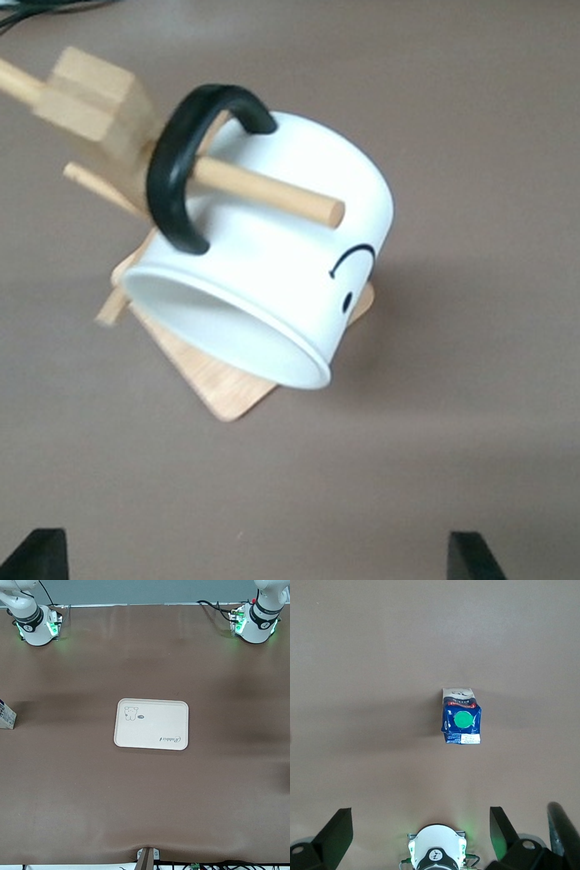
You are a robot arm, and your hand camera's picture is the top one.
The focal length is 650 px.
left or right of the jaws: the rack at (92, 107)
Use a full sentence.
The side of the gripper that the rack at (92, 107) is on is the left.
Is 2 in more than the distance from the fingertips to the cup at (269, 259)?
nope
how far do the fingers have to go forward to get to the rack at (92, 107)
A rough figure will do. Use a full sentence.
Counting only the direction the gripper points, the rack at (92, 107) is ahead of the jaw tips by 5 cm.
